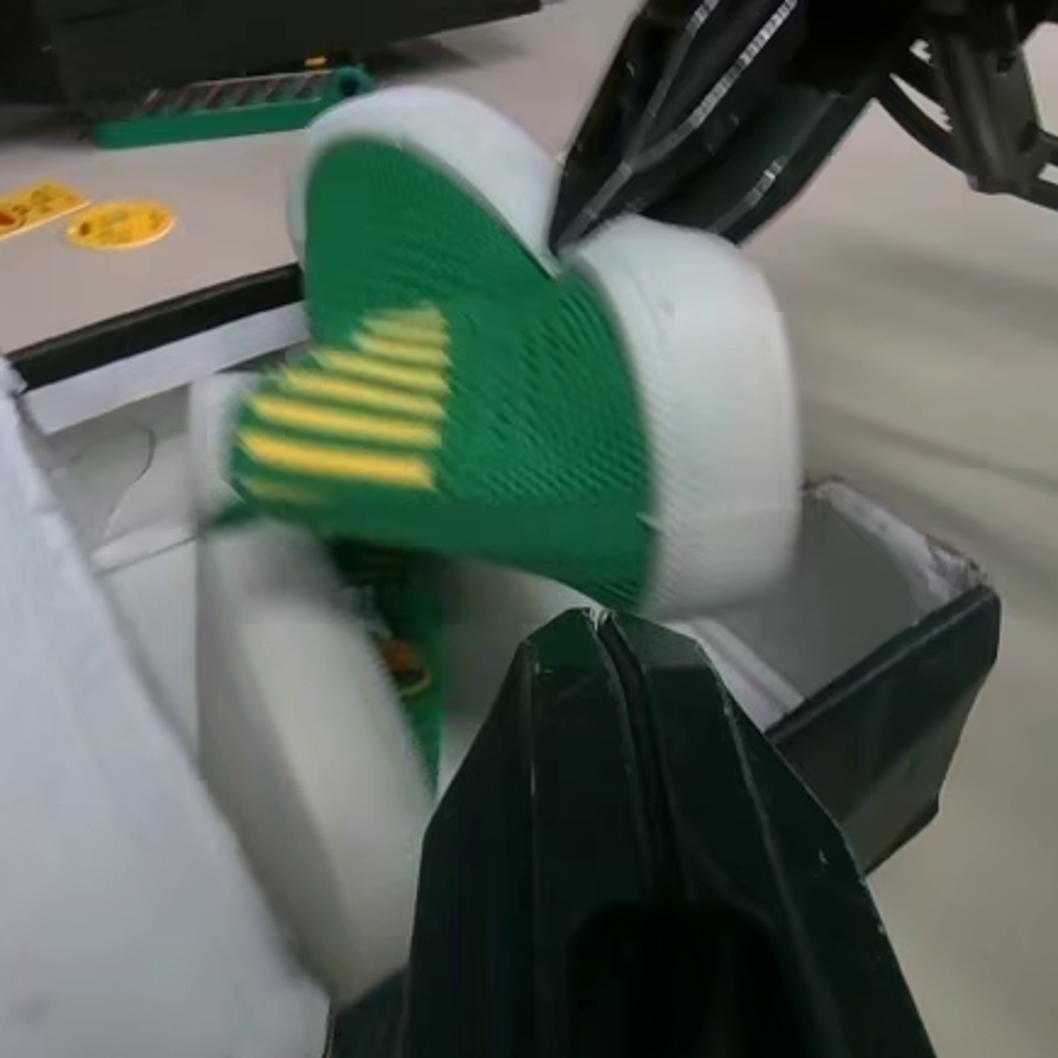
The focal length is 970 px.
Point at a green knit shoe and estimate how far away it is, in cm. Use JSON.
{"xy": [586, 427], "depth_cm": 11.0}
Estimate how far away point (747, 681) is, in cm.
19.6
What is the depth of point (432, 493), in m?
0.12
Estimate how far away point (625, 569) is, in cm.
10.7
